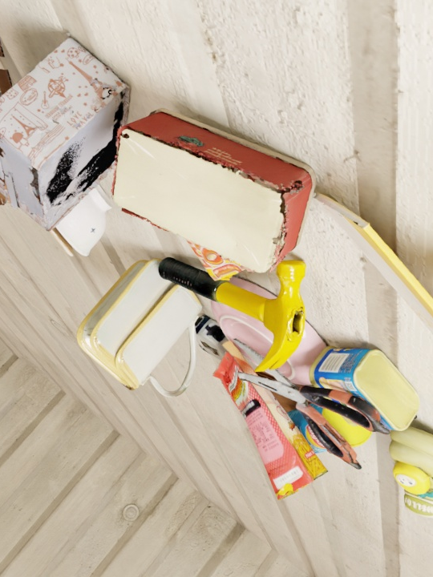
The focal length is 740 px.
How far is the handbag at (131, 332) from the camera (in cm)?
103.7
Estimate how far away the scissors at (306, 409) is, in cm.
85.8
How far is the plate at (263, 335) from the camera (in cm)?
94.4
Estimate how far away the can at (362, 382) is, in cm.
83.1
